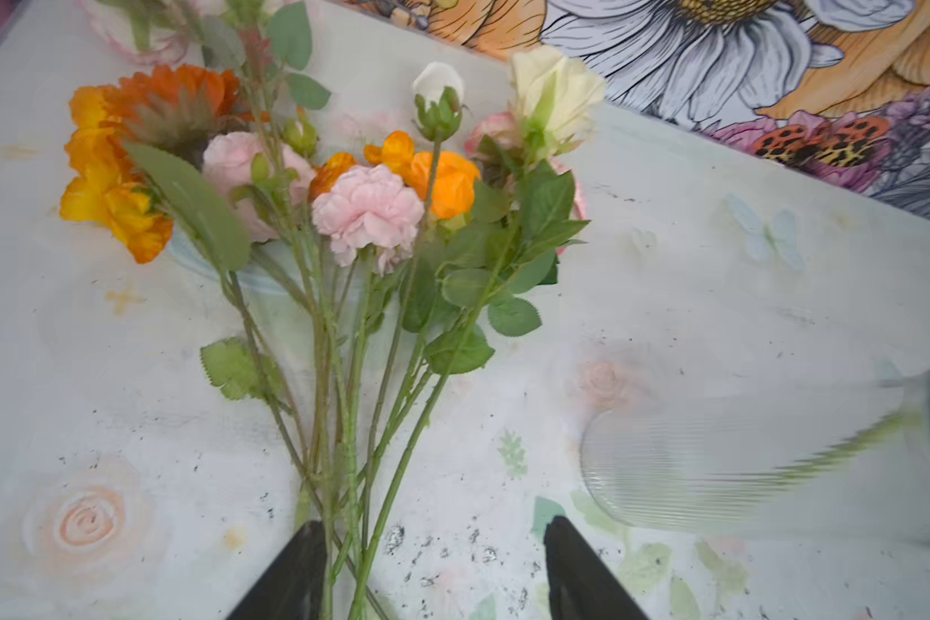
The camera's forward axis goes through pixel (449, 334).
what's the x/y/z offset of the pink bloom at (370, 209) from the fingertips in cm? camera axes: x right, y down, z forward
-4.5, -12.4, 16.4
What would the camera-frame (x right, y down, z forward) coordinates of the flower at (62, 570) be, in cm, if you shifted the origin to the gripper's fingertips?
-21.4, 8.0, 12.3
